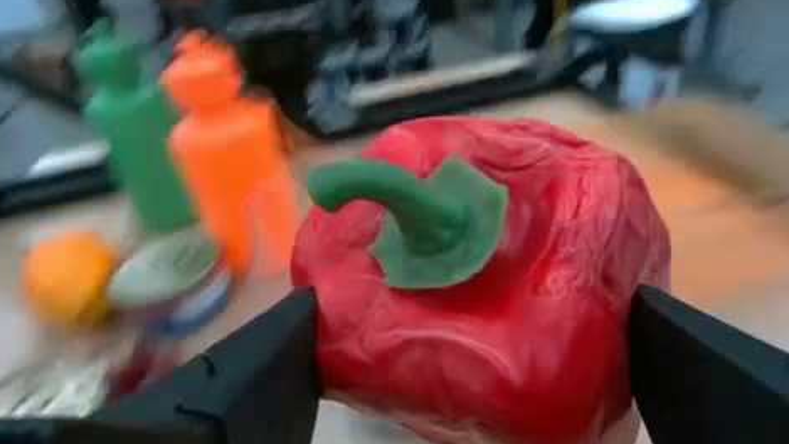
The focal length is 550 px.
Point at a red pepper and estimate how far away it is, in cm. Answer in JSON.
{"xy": [483, 288], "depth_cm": 9.2}
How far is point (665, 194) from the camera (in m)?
0.493
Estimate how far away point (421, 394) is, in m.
0.088
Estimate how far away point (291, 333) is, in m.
0.082
